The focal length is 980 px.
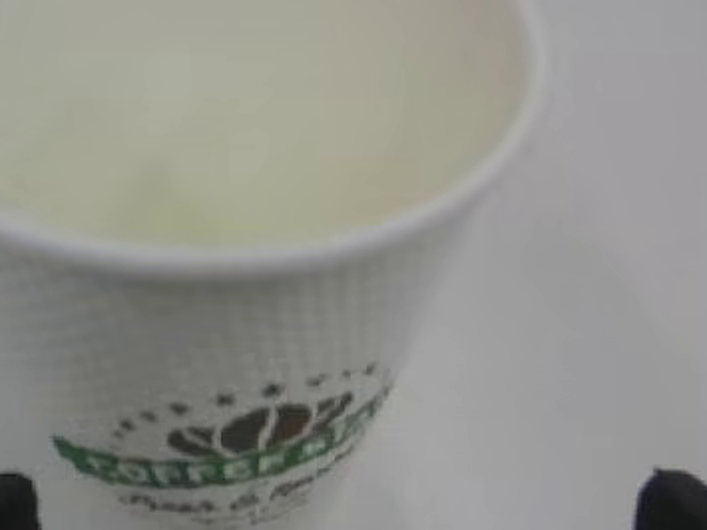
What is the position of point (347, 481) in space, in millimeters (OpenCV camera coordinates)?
(-1, 46, 207)

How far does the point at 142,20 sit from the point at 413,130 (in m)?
0.05

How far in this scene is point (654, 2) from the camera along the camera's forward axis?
1.178 feet

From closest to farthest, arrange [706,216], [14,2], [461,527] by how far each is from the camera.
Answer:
[14,2] < [461,527] < [706,216]

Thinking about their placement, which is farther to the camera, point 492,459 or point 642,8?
point 642,8

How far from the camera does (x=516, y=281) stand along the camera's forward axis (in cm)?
25.5

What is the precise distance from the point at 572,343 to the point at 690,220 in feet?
0.21

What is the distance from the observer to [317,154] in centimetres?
17.6

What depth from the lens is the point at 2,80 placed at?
154 mm

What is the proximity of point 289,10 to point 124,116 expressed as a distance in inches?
1.43

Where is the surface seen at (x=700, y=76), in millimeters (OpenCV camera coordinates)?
(114, -62, 330)

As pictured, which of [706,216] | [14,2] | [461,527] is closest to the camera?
[14,2]

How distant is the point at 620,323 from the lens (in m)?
0.25

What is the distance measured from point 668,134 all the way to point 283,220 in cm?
16.4

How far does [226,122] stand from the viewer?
180mm

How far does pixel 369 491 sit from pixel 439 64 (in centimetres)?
9.7

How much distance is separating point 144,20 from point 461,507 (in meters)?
0.12

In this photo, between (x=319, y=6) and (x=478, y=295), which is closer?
(x=319, y=6)

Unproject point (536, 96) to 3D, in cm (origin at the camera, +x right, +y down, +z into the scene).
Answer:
(5.7, -5.2, 30.8)

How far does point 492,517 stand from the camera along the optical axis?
206 millimetres

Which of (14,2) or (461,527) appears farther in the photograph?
(461,527)

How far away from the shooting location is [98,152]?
0.18m

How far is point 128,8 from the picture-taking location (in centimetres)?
16.2
